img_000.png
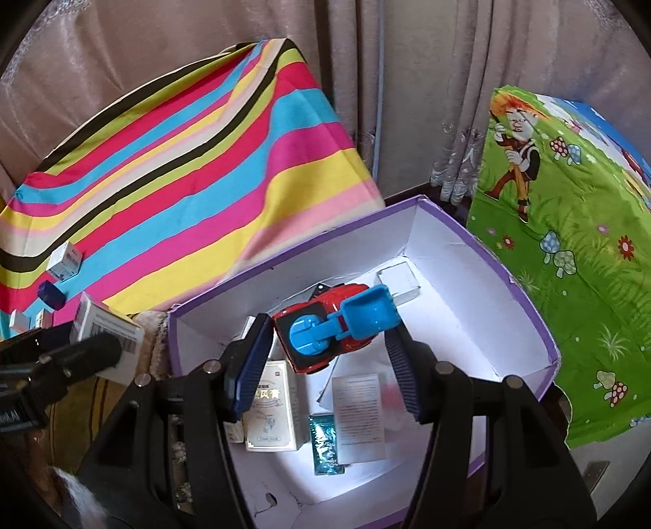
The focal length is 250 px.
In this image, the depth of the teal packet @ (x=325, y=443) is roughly 19.4 centimeters.
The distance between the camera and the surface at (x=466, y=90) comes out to 61.4 centimeters.
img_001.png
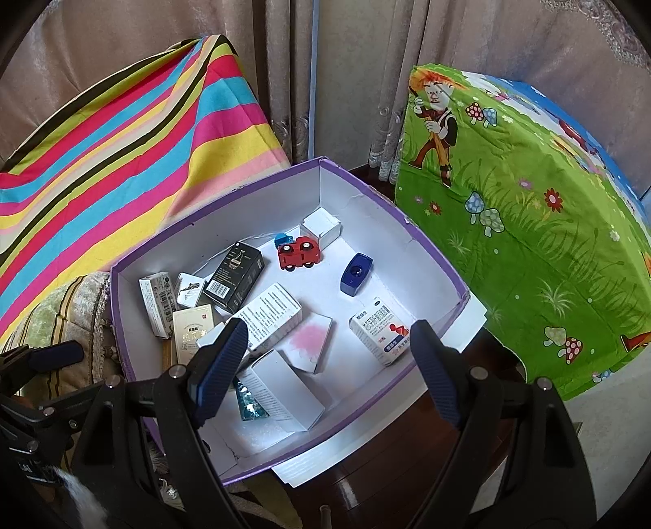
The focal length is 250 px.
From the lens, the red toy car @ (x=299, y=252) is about 31.7 centimeters away.
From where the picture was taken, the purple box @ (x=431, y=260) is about 24.0 centimeters away.
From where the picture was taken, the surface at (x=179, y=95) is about 36.6 centimeters away.
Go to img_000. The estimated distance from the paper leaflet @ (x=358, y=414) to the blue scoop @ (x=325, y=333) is 13.4 centimeters.
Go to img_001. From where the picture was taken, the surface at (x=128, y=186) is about 27.2 centimeters away.
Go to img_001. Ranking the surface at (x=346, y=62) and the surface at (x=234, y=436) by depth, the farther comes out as the surface at (x=346, y=62).
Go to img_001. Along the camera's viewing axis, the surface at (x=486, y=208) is 39.4 centimeters out.
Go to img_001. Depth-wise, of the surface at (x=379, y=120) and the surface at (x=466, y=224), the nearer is the surface at (x=466, y=224).
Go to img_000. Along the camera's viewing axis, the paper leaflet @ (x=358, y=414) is 17.8 centimeters out.
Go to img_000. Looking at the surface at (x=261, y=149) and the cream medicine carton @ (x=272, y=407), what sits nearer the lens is the cream medicine carton @ (x=272, y=407).
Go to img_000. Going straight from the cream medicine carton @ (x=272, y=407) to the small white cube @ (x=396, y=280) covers 19.5 centimeters.
